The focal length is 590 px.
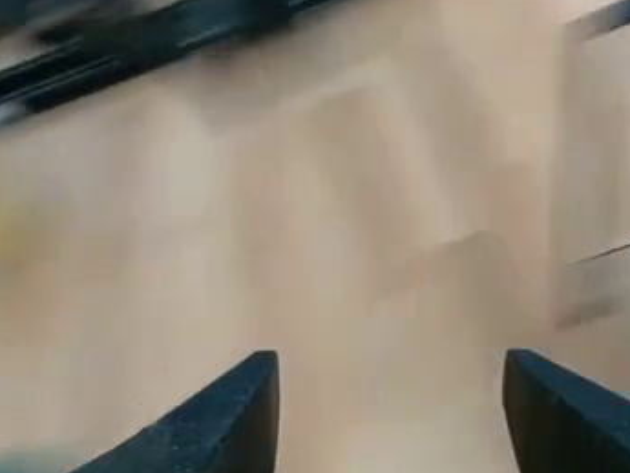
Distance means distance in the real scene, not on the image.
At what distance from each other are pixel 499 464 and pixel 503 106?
0.26 metres

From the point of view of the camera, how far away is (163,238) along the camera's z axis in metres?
0.44

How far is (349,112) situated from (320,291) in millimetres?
167

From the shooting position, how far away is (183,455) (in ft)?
0.21

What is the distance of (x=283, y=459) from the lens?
0.31 metres

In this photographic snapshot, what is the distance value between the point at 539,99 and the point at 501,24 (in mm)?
100

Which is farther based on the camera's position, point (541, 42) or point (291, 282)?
point (541, 42)

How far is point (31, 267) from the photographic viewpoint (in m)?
0.46

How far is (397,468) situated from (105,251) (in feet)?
0.91

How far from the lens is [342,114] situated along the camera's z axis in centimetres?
47.3

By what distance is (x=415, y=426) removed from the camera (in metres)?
0.30

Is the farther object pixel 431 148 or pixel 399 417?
pixel 431 148

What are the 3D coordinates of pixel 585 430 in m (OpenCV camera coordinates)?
(0.036, 0.025, 0.074)

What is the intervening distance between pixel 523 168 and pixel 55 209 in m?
0.37

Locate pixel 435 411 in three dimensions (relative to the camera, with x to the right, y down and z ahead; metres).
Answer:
(0.064, 0.093, 0.304)

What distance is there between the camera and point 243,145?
483 millimetres

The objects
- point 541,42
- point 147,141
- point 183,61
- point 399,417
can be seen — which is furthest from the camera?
point 183,61

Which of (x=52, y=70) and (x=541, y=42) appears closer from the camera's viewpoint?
(x=541, y=42)

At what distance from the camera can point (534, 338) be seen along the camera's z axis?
1.028 ft

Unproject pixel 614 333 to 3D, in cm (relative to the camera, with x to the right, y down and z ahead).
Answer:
(13.5, 4.4, 25.6)

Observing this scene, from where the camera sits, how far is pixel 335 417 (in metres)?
0.32

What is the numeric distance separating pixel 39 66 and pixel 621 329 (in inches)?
23.49

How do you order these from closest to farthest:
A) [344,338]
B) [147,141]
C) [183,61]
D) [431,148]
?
[344,338] → [431,148] → [147,141] → [183,61]
